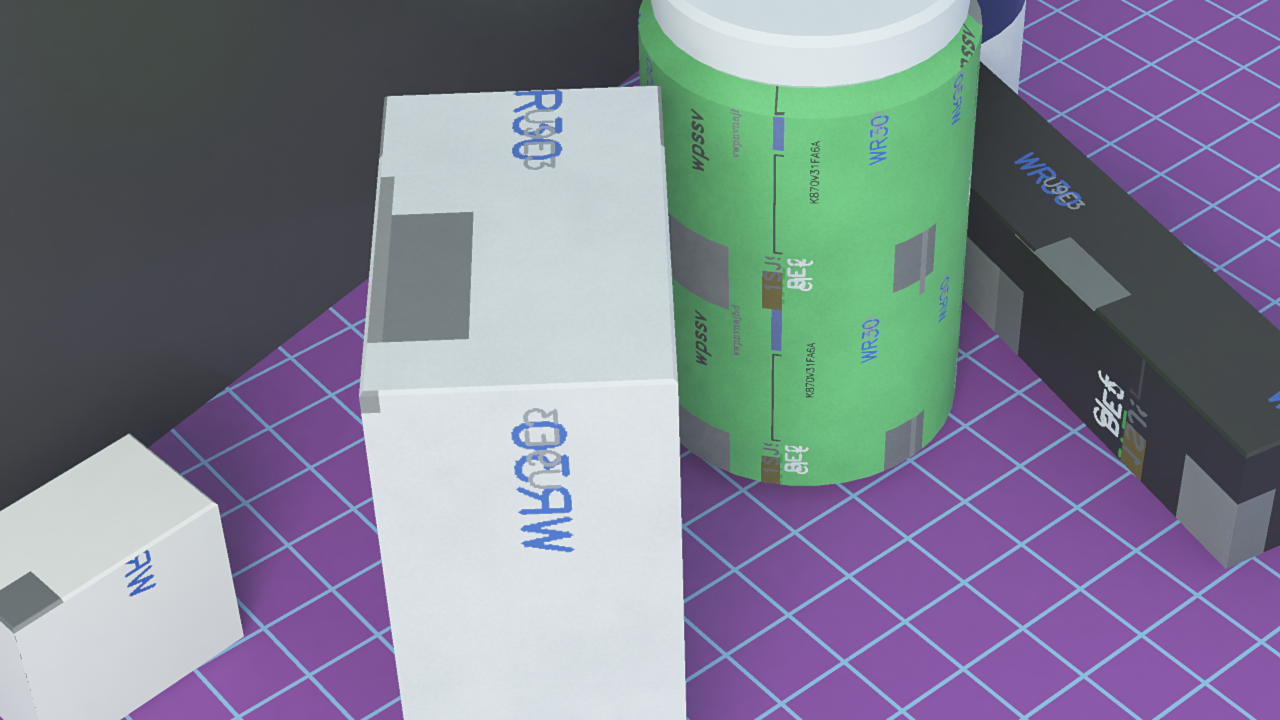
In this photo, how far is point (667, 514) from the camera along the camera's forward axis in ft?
1.692

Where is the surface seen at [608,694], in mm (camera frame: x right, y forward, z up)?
(-7, 553, -74)

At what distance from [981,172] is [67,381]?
10.46 inches

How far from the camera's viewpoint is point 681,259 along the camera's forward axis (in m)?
0.649

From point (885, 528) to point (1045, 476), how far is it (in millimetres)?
49

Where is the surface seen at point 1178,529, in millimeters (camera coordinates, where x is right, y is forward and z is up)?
(145, 673, -46)

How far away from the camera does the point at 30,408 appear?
2.170 feet

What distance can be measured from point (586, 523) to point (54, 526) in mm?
165

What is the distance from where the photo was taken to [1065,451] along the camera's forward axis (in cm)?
69.7

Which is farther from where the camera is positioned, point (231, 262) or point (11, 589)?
point (231, 262)

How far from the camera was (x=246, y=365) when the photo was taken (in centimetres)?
73.0

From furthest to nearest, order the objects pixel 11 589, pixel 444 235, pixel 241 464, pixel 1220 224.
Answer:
pixel 1220 224, pixel 241 464, pixel 11 589, pixel 444 235

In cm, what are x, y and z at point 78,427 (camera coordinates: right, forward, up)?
(-15.3, 68.0, -1.8)

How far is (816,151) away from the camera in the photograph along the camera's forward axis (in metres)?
0.606

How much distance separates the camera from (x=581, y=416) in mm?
497

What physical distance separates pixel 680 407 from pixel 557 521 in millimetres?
173

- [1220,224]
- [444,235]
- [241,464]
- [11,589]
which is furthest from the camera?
[1220,224]

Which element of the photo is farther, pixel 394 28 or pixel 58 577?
pixel 394 28

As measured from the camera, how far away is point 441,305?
1.676 feet

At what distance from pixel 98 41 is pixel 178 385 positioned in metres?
0.119

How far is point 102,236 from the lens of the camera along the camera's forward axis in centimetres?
65.8

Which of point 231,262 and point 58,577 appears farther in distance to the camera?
point 231,262

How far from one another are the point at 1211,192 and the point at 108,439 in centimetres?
34.7
